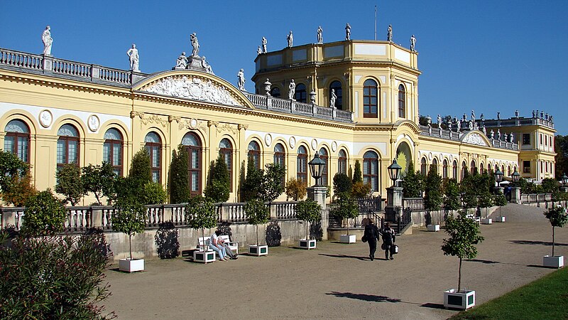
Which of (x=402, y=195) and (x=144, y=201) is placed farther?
(x=402, y=195)

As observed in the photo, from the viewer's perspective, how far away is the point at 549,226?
125 feet

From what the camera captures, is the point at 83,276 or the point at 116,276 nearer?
the point at 83,276

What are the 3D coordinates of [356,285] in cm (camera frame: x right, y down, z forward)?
(196, 341, 1636)

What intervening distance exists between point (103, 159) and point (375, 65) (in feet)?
74.9

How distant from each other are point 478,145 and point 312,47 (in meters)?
27.5

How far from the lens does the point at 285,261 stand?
21094 millimetres

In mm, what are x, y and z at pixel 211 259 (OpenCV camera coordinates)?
(-2439, 3352, 20359)

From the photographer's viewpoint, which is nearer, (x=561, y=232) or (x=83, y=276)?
(x=83, y=276)

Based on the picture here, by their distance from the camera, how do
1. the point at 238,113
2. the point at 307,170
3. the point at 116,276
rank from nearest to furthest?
1. the point at 116,276
2. the point at 238,113
3. the point at 307,170

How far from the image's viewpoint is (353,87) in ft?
141

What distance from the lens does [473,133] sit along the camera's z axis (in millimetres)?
62469

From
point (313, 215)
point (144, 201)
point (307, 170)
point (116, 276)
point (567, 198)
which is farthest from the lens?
point (567, 198)

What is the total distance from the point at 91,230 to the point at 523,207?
36.7 metres

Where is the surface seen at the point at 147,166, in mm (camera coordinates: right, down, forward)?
(-6121, 302, 26938)

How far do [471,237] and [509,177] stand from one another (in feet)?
201

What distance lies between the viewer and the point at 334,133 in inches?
1625

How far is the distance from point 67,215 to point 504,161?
207 feet

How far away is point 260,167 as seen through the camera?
35.2m

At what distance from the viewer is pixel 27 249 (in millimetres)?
7016

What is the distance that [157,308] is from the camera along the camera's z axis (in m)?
13.0

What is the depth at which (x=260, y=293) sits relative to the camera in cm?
1499

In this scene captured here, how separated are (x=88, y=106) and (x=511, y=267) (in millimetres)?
17786
